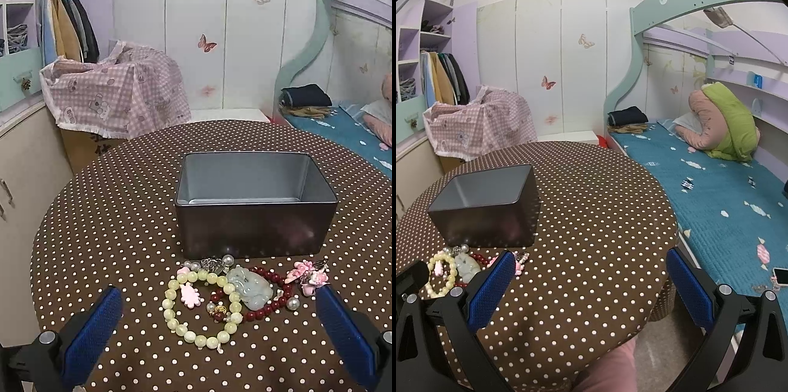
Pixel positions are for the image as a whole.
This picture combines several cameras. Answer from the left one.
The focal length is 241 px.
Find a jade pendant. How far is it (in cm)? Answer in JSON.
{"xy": [249, 285], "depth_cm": 20.3}
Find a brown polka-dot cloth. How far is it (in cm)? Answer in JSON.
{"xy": [128, 208], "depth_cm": 30.0}
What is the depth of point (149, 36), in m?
1.205
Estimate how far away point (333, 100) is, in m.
1.604
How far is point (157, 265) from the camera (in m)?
0.233
